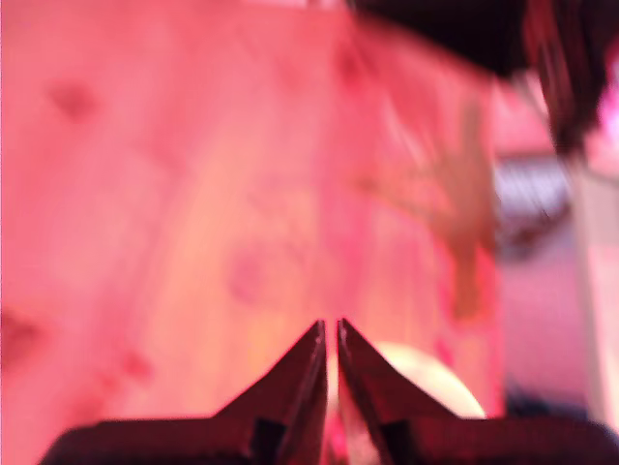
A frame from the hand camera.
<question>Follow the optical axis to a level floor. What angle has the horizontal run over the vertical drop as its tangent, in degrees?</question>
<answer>26</answer>
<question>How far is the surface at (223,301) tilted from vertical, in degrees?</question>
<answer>90</answer>
